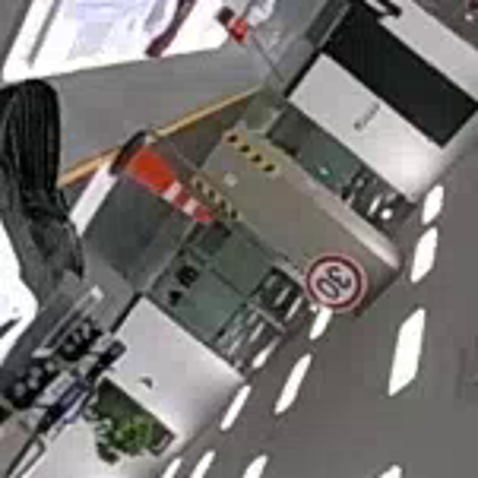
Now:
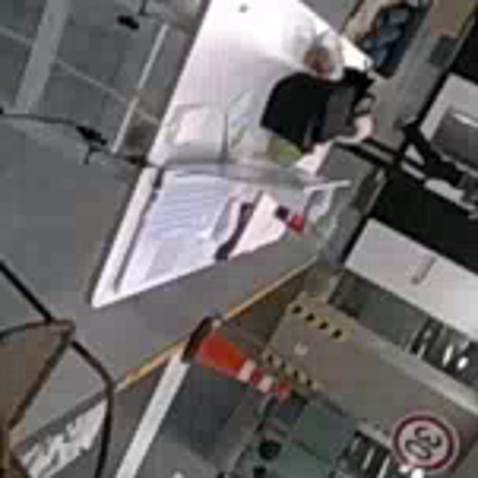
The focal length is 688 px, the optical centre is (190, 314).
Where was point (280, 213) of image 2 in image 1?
[222, 17]
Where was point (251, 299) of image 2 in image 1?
[188, 118]
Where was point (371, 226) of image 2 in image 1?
[322, 61]
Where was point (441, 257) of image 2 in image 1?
[385, 105]
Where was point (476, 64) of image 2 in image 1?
out of view
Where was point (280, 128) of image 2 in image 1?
out of view
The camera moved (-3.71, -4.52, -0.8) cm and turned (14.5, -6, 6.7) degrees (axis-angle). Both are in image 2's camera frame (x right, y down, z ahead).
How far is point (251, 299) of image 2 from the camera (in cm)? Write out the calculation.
Same point in image 1: (188, 118)
Lens distortion: small
With the camera's turn undone = (188, 118) rotated by (-14.5, 6, -6.7) degrees = (247, 294)
Parallax in y = 294 - 299 = -5 px, too small to triangulate
Depth by eye: about 634.3 cm
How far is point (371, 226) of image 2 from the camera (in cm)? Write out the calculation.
Same point in image 1: (322, 61)
Lens distortion: small
With the camera's turn undone = (322, 61) rotated by (-14.5, 6, -6.7) degrees = (369, 225)
Parallax in x = 369 - 371 = -2 px, too small to triangulate
Depth by eye: about 974.2 cm
